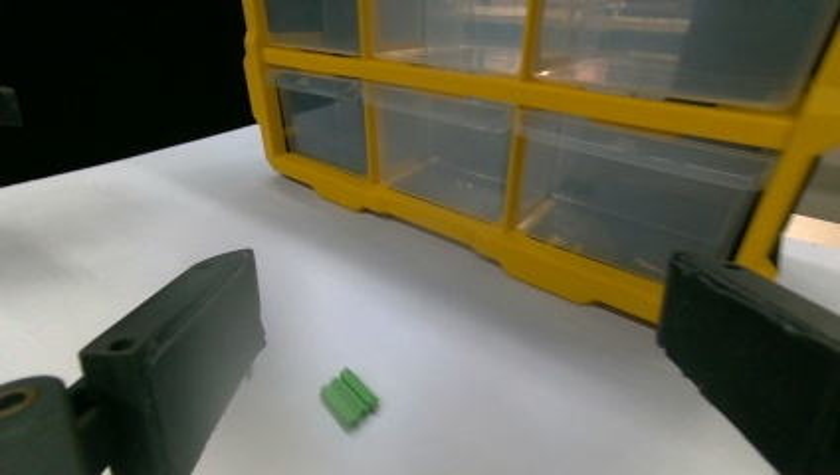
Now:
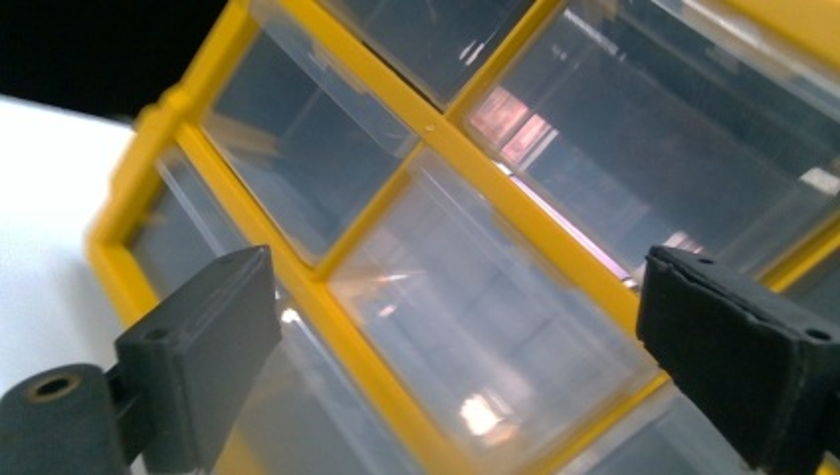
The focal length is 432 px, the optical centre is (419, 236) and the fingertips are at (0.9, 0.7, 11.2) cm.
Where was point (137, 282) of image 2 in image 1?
[318, 167]
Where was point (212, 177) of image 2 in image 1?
[315, 63]
